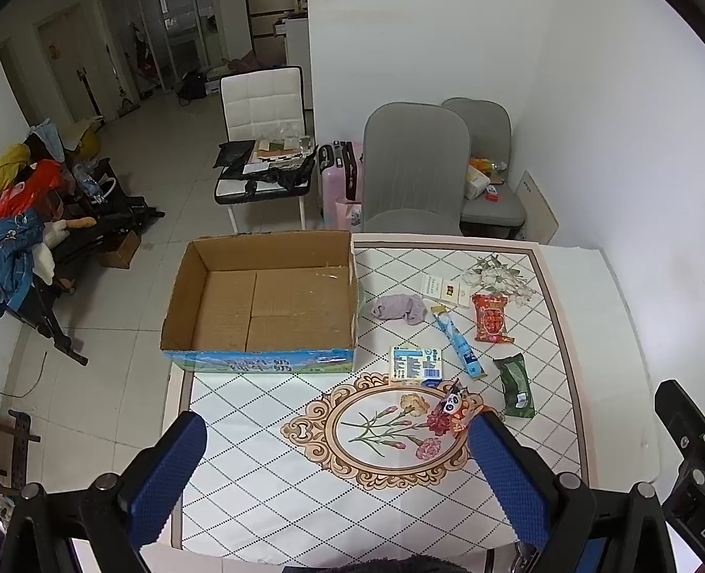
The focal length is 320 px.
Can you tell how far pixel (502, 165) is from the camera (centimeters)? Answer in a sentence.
Along the camera's viewing axis, pixel (502, 165) is 135.4 cm out.

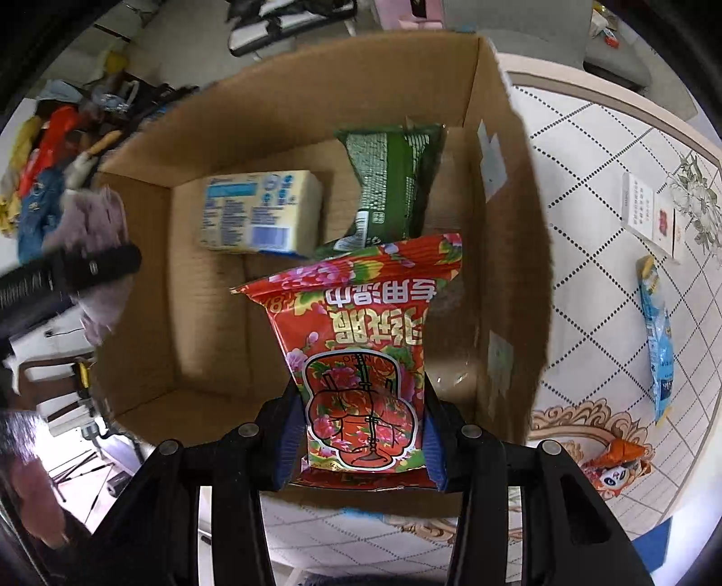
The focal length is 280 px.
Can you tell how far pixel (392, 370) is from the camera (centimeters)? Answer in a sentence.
Along the camera's viewing axis, pixel (392, 370) is 9.0 cm out.

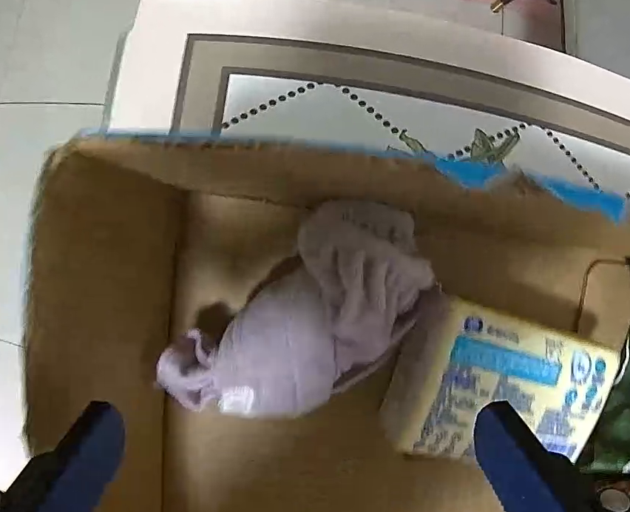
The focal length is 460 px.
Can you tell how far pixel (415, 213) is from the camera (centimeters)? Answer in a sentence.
Along the camera's viewing axis, pixel (415, 213) is 17.0 cm out.

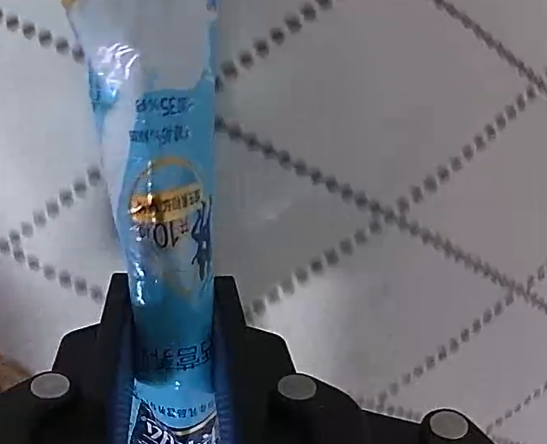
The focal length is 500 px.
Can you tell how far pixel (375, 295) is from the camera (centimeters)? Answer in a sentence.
Along the camera's viewing axis, pixel (375, 295) is 16.4 cm out.

